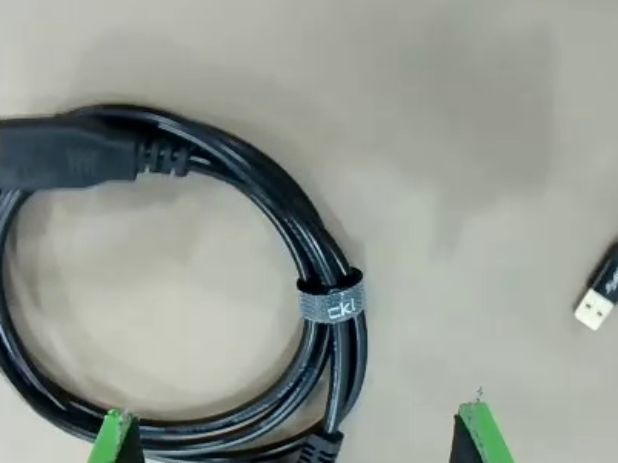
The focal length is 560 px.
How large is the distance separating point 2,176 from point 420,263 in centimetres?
14.4

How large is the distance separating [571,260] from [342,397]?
0.102m

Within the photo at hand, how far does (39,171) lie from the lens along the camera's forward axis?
0.503ft

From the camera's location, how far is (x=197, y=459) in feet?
0.729

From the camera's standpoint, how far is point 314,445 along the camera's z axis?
20.0 cm

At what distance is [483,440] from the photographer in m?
0.117

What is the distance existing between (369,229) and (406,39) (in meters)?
0.066

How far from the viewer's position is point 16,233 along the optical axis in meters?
0.190

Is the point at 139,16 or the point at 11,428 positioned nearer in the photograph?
the point at 139,16

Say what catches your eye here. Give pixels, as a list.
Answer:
- power cable (328, 305)

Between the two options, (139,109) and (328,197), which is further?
(328,197)

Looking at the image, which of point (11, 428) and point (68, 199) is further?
point (11, 428)

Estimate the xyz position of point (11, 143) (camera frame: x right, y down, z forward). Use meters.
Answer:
(-0.088, -0.027, 0.148)

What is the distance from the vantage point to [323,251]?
0.181m

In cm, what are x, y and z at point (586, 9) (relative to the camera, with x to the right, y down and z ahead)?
(9.5, -7.8, 16.6)

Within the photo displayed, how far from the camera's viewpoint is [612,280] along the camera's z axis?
0.193m

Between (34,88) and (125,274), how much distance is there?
0.246ft

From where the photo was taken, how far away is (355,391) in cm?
20.2
